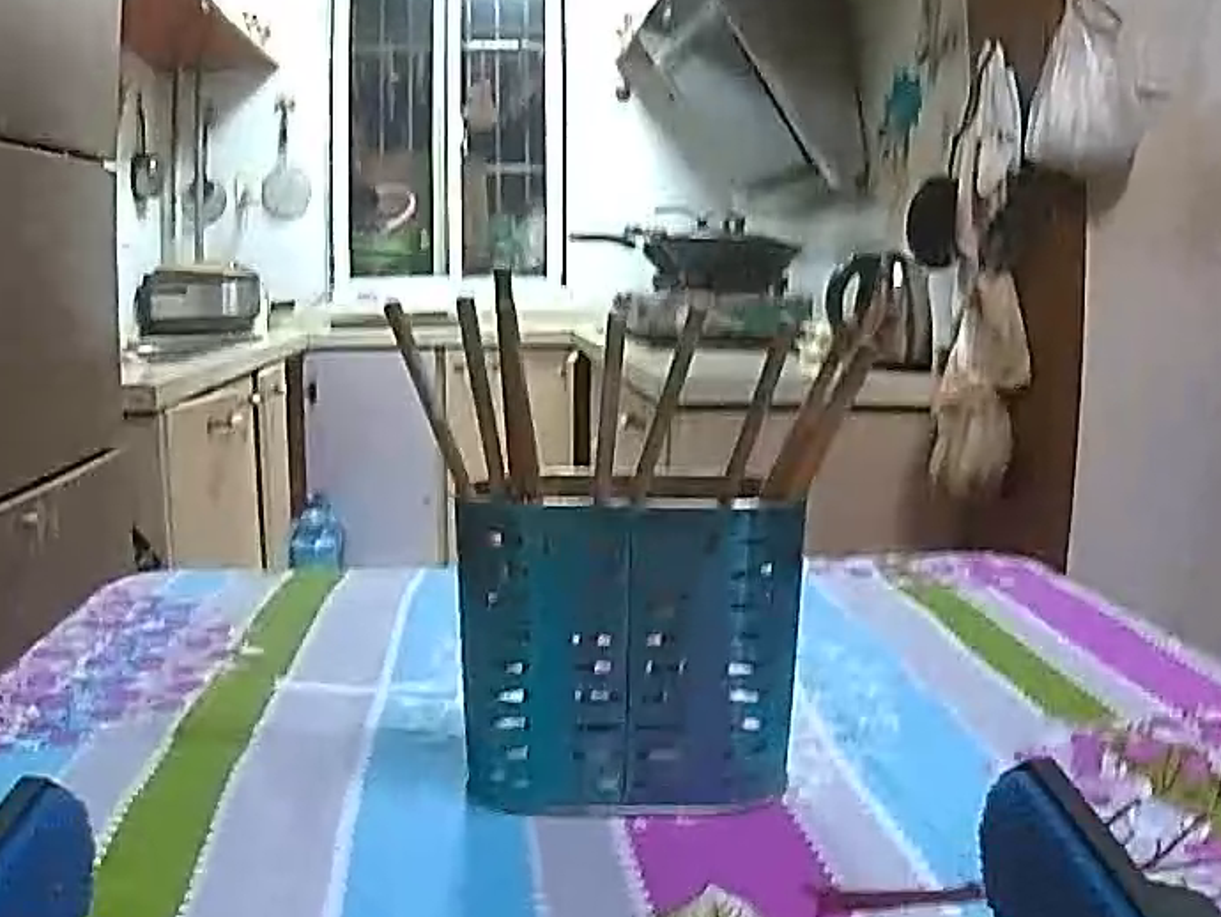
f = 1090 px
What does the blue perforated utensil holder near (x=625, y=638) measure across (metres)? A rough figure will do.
Maybe 0.15 m.
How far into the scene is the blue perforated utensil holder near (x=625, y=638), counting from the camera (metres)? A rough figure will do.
I'd estimate 0.45 m.
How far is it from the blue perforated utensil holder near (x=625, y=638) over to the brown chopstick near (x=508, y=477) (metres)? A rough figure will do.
The distance is about 0.08 m.
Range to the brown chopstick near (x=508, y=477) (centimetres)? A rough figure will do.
44 cm or so.
